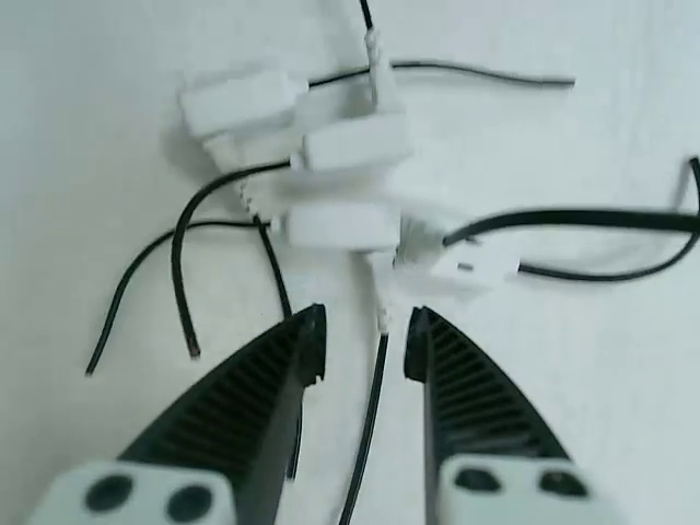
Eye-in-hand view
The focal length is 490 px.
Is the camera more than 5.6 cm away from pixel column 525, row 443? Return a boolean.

true

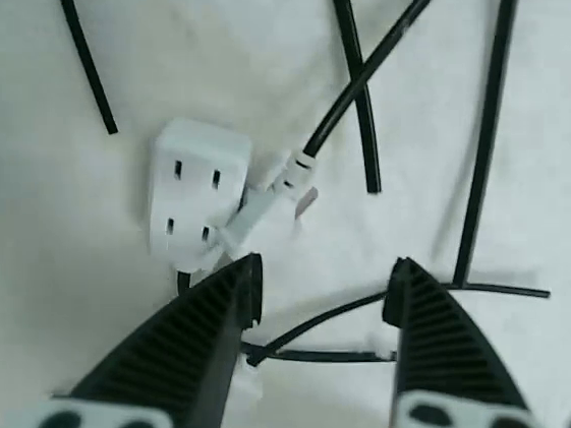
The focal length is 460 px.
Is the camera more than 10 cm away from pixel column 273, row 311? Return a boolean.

true

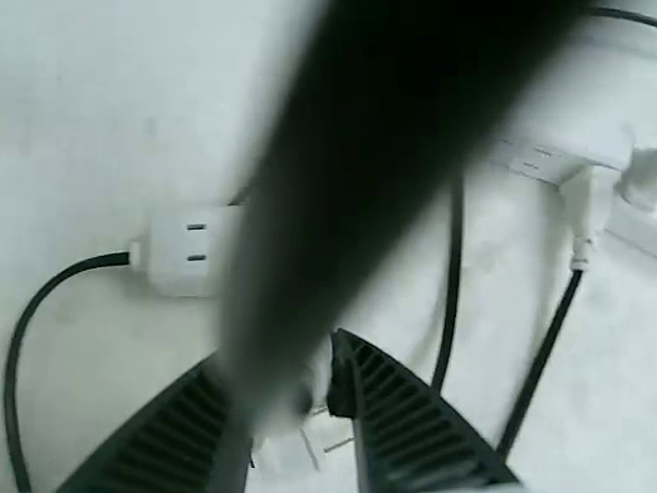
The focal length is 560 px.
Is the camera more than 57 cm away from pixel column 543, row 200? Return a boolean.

false

